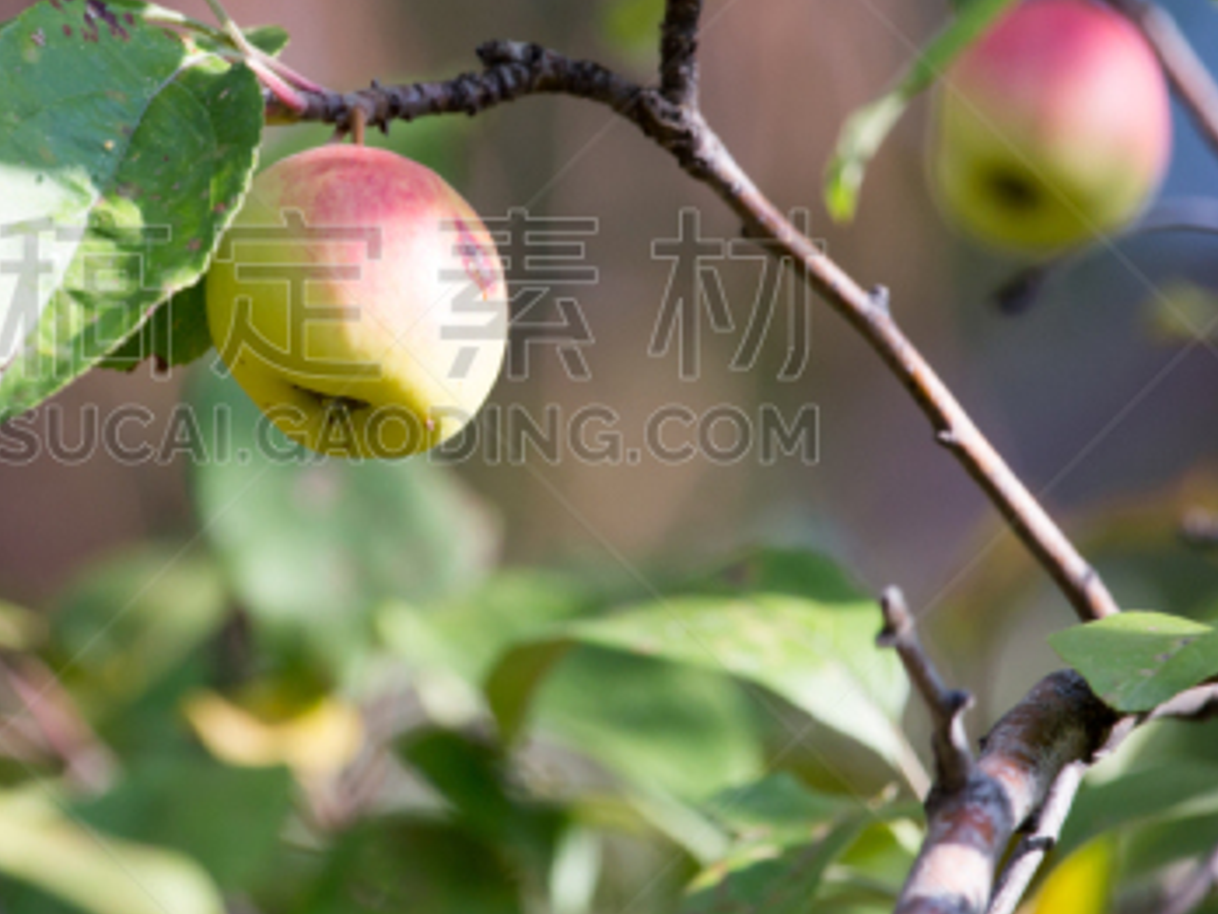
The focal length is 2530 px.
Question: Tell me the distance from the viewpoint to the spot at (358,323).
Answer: 37.6 cm

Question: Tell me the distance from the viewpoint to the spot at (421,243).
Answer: 38.4 cm

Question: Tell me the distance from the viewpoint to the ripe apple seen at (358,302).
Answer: 37.5 cm

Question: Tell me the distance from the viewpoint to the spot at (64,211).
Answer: 31.9 cm

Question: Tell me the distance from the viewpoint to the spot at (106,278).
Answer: 31.8 cm

